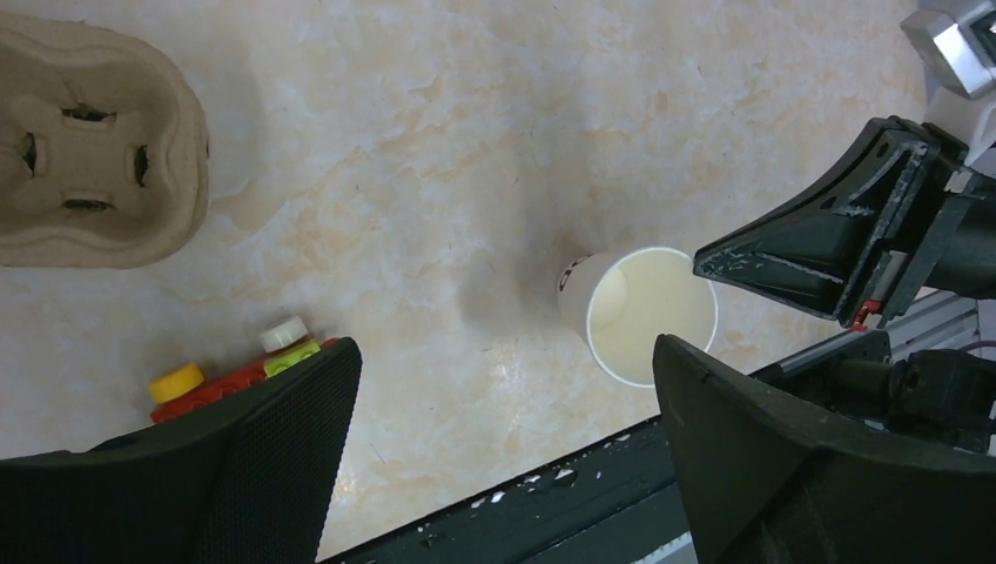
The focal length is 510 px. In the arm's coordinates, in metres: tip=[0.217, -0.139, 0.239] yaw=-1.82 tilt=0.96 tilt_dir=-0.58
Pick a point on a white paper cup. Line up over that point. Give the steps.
White paper cup: at (634, 296)
Spot straight below the gripper: (370, 313)
Error right in the picture ≈ 0.182 m
Error up in the picture ≈ 0.012 m
Picture right, in the arm's axes = (cos(yaw), sin(yaw)) = (cos(-1.82), sin(-1.82)) = (-0.247, -0.969)
Picture up, in the arm's axes = (-sin(yaw), cos(yaw)) = (0.969, -0.247)
Move = error right · picture right + error up · picture up = 0.182 · (-0.247, -0.969) + 0.012 · (0.969, -0.247) = (-0.033, -0.179) m
Target = tip + move = (0.217, -0.139) + (-0.033, -0.179) = (0.184, -0.318) m
Length of the move = √((-0.033)² + (-0.179)²) = 0.182 m
Lined up to begin with (within 0.02 m)? 0.182 ≥ 0.02, so no
